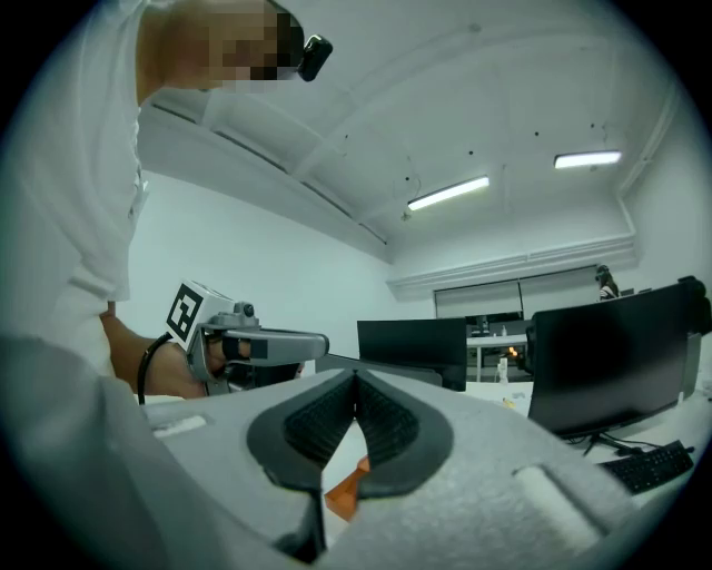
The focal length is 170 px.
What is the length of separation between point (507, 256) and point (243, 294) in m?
3.894

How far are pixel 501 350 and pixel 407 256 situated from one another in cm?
290.6

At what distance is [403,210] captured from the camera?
11.232ft

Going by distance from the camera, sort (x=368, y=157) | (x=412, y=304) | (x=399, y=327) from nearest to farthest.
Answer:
1. (x=399, y=327)
2. (x=368, y=157)
3. (x=412, y=304)

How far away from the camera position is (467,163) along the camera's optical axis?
204.7 cm

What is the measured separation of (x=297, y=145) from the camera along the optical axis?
2.008 m

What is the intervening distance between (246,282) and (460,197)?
382.1 centimetres

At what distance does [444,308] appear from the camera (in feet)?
12.077

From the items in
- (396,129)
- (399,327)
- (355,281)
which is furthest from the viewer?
(355,281)

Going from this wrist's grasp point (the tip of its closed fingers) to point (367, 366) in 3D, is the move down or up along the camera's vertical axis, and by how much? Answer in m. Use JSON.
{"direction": "down", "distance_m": 0.372}

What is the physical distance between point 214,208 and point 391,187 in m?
2.774

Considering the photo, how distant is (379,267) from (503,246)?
104.78 inches

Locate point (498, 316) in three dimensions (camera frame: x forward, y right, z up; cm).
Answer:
(283.1, 292.0, -67.8)

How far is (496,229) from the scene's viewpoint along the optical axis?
9.114ft

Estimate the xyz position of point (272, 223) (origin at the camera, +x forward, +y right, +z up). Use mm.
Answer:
(1911, -1082, 767)

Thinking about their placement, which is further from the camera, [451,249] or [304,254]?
[451,249]

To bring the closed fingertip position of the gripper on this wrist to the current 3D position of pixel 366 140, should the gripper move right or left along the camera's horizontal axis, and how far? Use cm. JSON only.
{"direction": "right", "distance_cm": 13.1}

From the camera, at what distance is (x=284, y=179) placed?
2259mm

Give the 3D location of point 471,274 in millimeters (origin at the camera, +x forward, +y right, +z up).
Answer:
(3101, 2361, 200)

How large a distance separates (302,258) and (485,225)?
11.963 ft

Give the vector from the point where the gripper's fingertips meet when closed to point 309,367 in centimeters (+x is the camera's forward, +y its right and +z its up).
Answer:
(194.1, -63.1, -106.5)

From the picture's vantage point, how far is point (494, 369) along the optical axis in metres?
2.428

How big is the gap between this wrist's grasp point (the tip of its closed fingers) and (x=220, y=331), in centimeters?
13.8

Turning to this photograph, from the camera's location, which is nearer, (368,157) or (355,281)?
(368,157)

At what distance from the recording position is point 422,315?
382.5 centimetres

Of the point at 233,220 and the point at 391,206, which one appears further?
the point at 391,206

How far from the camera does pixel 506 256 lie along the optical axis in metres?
2.309
